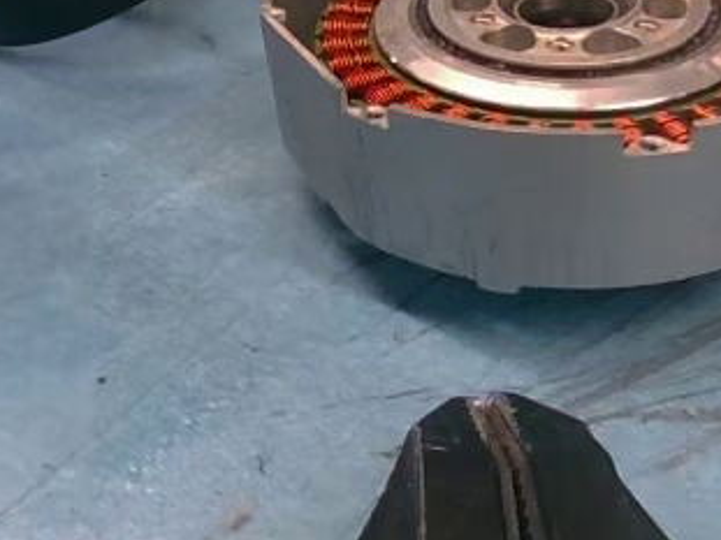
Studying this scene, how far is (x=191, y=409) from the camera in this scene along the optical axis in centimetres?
12.8

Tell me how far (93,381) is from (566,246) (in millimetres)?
70

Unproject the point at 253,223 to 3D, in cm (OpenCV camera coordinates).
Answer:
(-1.8, -0.8, 15.9)

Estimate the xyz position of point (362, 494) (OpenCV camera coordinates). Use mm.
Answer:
(0, 29, 115)

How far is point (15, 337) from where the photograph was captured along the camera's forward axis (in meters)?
0.142

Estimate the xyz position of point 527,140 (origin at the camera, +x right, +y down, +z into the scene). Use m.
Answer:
(0.021, -0.016, 0.115)

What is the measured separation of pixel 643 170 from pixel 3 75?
149 mm

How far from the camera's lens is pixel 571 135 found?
0.113 metres

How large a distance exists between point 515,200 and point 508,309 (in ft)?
0.078

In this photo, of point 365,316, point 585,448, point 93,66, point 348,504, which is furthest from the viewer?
point 93,66

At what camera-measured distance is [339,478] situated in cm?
11.7

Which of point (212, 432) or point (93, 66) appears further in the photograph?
point (93, 66)

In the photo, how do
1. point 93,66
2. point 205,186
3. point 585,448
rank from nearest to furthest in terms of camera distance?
1. point 585,448
2. point 205,186
3. point 93,66

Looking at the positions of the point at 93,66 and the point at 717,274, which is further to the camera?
the point at 93,66

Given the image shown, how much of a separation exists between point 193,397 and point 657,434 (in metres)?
0.064

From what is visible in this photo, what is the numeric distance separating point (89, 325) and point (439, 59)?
0.068 meters

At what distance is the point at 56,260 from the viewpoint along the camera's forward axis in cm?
15.5

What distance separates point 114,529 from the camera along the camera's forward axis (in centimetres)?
11.4

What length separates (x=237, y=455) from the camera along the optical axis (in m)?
0.121

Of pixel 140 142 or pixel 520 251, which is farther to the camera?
pixel 140 142

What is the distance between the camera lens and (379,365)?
0.433ft

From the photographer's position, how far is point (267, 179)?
16.9 cm

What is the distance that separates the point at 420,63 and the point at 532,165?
3.3 cm
